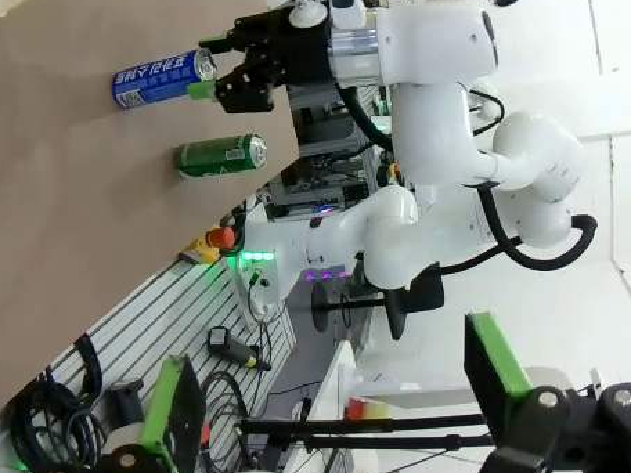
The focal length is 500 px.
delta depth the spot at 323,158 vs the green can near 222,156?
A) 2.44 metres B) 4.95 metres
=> A
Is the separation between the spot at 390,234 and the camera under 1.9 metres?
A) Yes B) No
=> A
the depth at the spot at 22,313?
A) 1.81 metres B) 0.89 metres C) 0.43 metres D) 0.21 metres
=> C
